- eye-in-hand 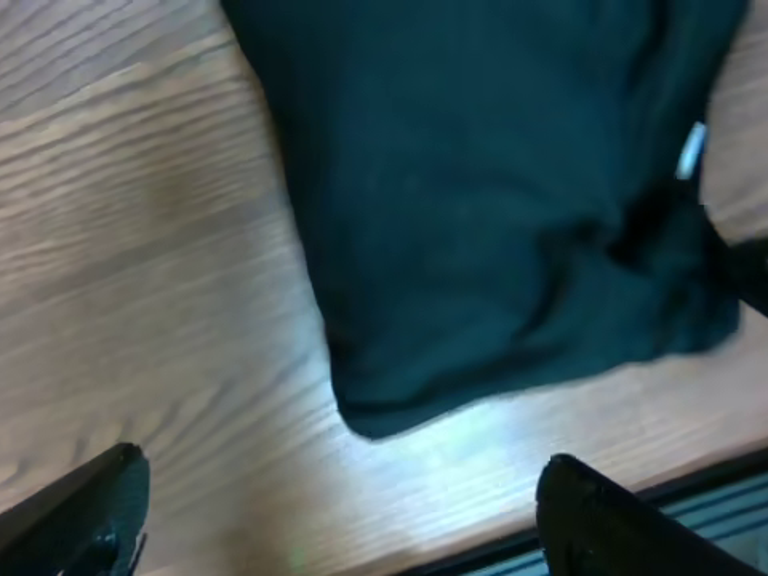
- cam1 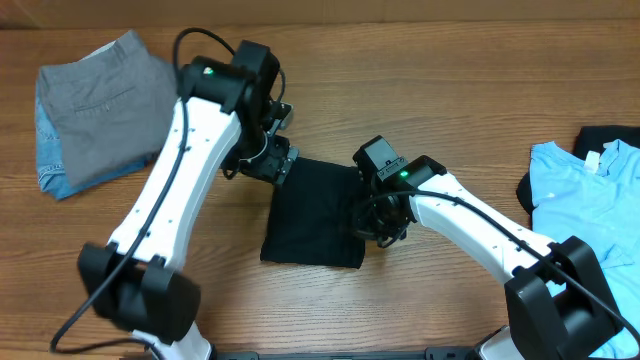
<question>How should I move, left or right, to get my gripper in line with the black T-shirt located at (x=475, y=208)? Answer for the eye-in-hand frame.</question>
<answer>right</answer>
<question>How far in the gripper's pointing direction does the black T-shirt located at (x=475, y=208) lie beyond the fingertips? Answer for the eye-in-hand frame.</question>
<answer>0.156 m</answer>
